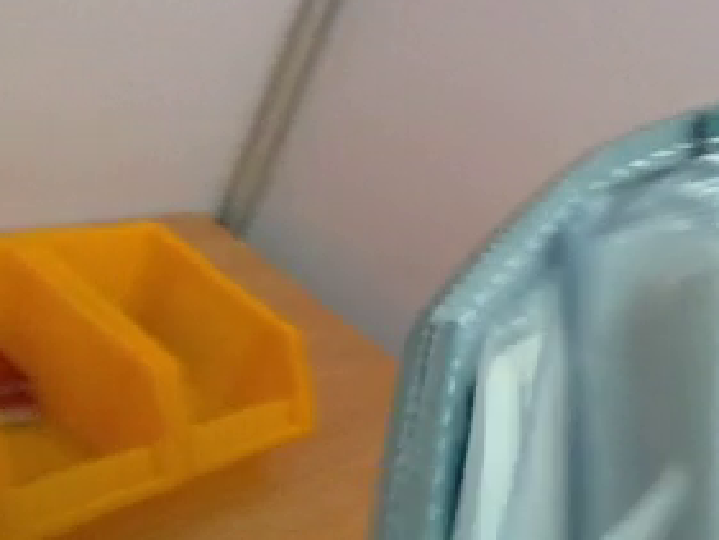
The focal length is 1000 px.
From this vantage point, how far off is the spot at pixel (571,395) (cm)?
8.8 centimetres

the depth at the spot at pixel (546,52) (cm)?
79.9 centimetres

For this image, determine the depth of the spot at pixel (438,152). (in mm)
859 millimetres

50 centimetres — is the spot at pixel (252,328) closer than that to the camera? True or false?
false

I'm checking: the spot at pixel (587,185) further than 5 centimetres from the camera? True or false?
true

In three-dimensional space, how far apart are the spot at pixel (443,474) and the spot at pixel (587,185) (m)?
0.029 metres

